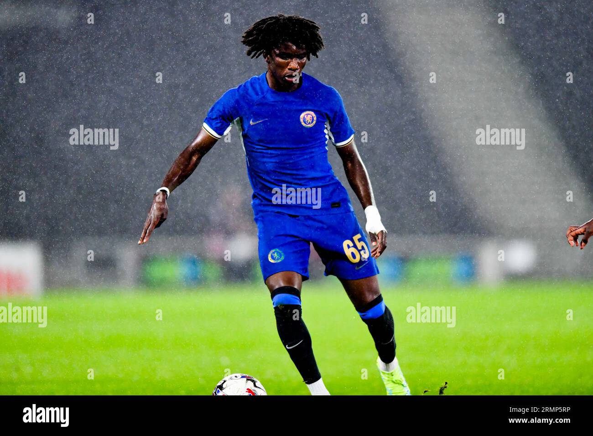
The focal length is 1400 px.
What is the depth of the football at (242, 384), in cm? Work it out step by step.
Edge pixels: (212, 392), (266, 392)
Actual size ≈ 30.7 cm
Apparent size = 266 - 212 = 54 px
Distance from the camera = focal length * actual size / apparent size = 1400 * 30.7 / 54 = 795.9 cm
